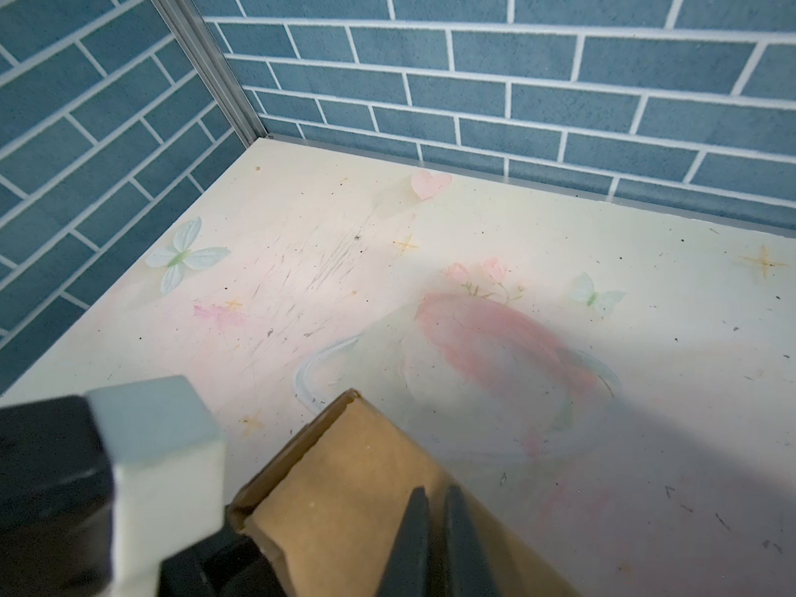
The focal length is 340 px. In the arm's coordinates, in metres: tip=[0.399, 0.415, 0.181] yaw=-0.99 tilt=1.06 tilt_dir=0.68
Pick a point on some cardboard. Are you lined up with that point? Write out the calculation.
Cardboard: at (320, 511)
Where the gripper would land if lowered straight down: (473, 531)
Gap right in the image ~ -0.034 m
Gap up in the image ~ -0.001 m
Image right, in the arm's axes = (cos(yaw), sin(yaw)) = (cos(-0.99), sin(-0.99)) = (0.549, -0.836)
Image up, in the arm's axes = (-sin(yaw), cos(yaw)) = (0.836, 0.549)
Move = gap right * image right + gap up * image up = -0.034 * (0.549, -0.836) + (-0.001) * (0.836, 0.549) = (-0.020, 0.028) m
New position = tip + move = (0.399, 0.415) + (-0.020, 0.028) = (0.379, 0.443) m
Distance to move = sqrt((-0.020)**2 + 0.028**2) = 0.034 m
Lined up (within 0.02 m)? 0.034 >= 0.02, so no
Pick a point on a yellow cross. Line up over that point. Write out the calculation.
Yellow cross: at (760, 262)
Where the gripper would land if lowered straight down: (473, 531)
Gap right in the image ~ 0.269 m
Gap up in the image ~ 0.187 m
Image right, in the arm's axes = (cos(yaw), sin(yaw)) = (cos(-0.99), sin(-0.99)) = (0.549, -0.836)
Image up, in the arm's axes = (-sin(yaw), cos(yaw)) = (0.836, 0.549)
Move = gap right * image right + gap up * image up = 0.269 * (0.549, -0.836) + 0.187 * (0.836, 0.549) = (0.304, -0.122) m
New position = tip + move = (0.399, 0.415) + (0.304, -0.122) = (0.703, 0.293) m
Distance to move = sqrt(0.304**2 + (-0.122)**2) = 0.328 m
Lined up already (within 0.02 m)? 0.328 >= 0.02, so no
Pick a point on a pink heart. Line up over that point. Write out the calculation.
Pink heart: at (429, 183)
Where the gripper would land if lowered straight down: (473, 531)
Gap right in the image ~ -0.026 m
Gap up in the image ~ 0.346 m
Image right, in the arm's axes = (cos(yaw), sin(yaw)) = (cos(-0.99), sin(-0.99)) = (0.549, -0.836)
Image up, in the arm's axes = (-sin(yaw), cos(yaw)) = (0.836, 0.549)
Move = gap right * image right + gap up * image up = -0.026 * (0.549, -0.836) + 0.346 * (0.836, 0.549) = (0.275, 0.212) m
New position = tip + move = (0.399, 0.415) + (0.275, 0.212) = (0.674, 0.627) m
Distance to move = sqrt(0.275**2 + 0.212**2) = 0.347 m
Lined up already (within 0.02 m)? 0.347 >= 0.02, so no
